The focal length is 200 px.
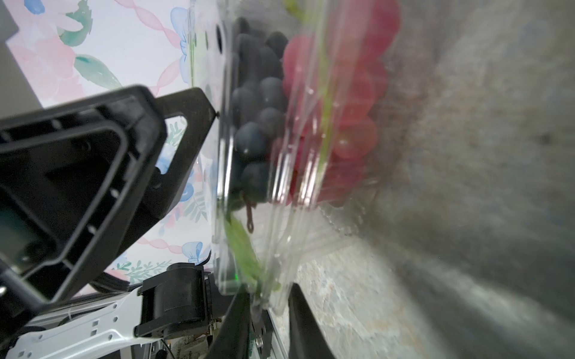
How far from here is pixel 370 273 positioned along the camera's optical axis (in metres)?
0.09

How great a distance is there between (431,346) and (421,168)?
0.187 feet

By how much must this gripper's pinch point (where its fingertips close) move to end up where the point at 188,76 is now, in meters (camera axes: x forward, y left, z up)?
(0.449, 0.242, 0.309)

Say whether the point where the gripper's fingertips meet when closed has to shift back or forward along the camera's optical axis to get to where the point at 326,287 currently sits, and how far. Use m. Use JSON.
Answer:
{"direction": "forward", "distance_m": 0.033}

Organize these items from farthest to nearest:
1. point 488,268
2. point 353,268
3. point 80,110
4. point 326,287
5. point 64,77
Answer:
1. point 64,77
2. point 326,287
3. point 353,268
4. point 80,110
5. point 488,268

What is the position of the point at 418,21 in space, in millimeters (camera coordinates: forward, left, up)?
(64, -44, 47)

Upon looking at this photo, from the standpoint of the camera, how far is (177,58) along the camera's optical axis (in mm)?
523

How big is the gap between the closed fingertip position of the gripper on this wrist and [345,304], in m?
0.04

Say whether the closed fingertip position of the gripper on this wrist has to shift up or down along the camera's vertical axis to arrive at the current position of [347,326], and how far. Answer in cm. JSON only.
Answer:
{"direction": "down", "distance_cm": 2.3}

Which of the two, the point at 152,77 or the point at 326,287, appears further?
the point at 152,77

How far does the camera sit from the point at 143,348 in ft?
0.83

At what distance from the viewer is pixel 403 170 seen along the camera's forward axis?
74 mm

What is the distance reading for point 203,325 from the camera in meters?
0.28

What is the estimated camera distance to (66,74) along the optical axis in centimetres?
45.4

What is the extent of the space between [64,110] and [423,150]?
0.13 metres

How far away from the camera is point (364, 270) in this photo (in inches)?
3.80

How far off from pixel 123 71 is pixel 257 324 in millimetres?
595

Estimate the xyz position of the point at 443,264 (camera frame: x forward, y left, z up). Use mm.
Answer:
(65, -53, -26)

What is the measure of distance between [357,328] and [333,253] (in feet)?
0.12

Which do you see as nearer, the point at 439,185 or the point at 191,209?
the point at 439,185

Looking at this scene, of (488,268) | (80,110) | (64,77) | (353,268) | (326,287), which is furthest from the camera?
(64,77)

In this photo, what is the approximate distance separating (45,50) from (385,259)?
2.322 ft

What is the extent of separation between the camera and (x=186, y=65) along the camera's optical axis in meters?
0.53

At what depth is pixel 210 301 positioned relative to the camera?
309 millimetres

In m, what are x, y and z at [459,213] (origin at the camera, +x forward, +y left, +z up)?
(0.060, -0.054, -0.010)

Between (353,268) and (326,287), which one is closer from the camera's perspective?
(353,268)

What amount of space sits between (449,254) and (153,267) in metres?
0.77
